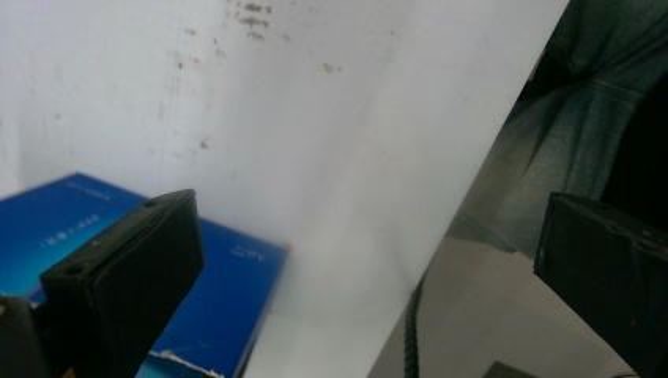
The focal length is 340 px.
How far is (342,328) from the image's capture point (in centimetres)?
40.3

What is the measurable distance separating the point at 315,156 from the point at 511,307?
1095mm

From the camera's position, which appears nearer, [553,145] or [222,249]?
[222,249]

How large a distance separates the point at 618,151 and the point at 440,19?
0.270 metres

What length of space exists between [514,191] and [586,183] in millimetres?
77

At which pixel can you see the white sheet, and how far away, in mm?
(315, 118), 317 mm

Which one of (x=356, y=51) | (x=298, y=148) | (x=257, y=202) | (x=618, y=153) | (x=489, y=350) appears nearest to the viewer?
(x=356, y=51)

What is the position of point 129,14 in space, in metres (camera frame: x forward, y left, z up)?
(0.302, 0.182, 0.155)

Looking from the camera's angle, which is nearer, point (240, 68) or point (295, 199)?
point (240, 68)

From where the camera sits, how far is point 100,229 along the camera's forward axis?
29.8cm

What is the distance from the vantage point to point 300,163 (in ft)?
1.097

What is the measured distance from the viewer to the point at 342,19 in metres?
0.284

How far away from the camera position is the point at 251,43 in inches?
11.76

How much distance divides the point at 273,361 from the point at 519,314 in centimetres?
101.1

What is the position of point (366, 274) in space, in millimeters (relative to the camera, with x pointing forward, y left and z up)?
(373, -35, -93)

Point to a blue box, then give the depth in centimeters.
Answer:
[237,307], 27.7 centimeters

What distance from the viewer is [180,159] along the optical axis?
34.7 cm

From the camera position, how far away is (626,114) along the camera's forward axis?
37.1 centimetres

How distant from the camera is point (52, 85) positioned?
1.097ft
